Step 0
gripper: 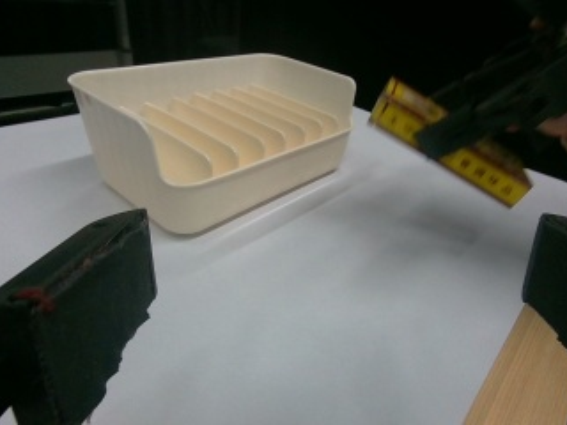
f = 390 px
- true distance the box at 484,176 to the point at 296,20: 1.375 m.
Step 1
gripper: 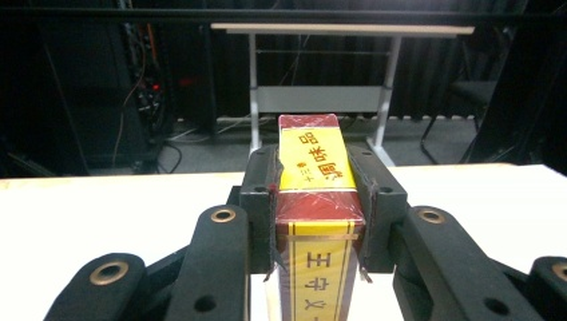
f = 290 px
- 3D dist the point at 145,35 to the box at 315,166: 2.055 m.
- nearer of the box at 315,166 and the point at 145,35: The box at 315,166.
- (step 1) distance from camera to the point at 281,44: 1.734 m.
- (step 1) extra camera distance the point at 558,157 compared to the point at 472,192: 0.786 m.
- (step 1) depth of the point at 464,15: 0.974 m.
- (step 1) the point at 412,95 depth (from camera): 2.167 m.
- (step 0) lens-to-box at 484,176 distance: 0.262 m.
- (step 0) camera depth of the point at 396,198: 0.383 m.
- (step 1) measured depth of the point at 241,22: 0.959 m.
